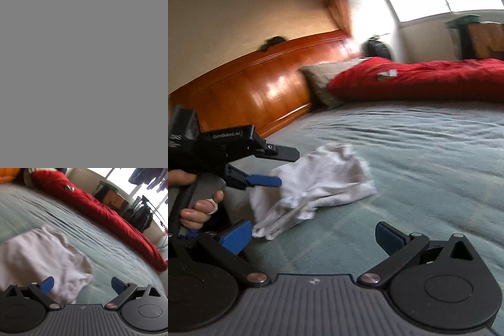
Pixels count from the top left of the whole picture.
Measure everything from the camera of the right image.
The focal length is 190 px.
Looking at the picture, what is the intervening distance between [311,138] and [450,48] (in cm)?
216.5

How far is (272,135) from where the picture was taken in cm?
103.4

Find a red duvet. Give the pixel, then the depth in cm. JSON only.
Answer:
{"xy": [437, 77], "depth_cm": 60.8}

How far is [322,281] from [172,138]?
25.9cm

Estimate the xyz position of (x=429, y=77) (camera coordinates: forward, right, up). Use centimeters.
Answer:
(63.6, 38.0, 35.8)

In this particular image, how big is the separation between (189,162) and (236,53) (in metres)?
1.177

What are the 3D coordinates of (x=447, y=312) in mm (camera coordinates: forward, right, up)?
(35, 33, -39)

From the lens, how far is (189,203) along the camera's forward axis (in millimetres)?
188

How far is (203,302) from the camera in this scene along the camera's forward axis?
0.110ft

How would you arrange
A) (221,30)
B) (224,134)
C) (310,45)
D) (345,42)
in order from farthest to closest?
1. (345,42)
2. (310,45)
3. (221,30)
4. (224,134)

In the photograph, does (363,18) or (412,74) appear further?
(363,18)

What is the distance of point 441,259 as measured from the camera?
0.209 ft

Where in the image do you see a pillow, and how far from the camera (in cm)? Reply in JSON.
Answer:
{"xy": [321, 80], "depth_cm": 115.4}

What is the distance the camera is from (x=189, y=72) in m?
0.808

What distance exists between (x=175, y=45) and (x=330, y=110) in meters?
1.131

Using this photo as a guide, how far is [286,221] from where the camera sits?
292 mm

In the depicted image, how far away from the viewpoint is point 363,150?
47.2 centimetres

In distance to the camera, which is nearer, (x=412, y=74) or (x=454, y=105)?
(x=454, y=105)

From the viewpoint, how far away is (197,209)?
19.2cm

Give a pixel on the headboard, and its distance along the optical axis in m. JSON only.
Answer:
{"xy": [249, 90], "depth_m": 1.011}

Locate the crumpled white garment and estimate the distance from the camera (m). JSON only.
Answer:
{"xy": [321, 178], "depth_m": 0.363}
